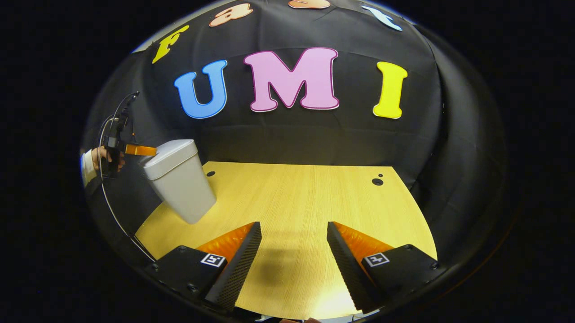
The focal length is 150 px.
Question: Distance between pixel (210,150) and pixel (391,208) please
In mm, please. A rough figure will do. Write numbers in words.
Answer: Nine hundred eighteen millimetres.

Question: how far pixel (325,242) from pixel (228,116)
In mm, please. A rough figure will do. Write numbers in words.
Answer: Six hundred sixty-four millimetres.

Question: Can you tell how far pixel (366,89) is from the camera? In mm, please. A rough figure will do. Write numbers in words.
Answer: Four hundred sixteen millimetres.

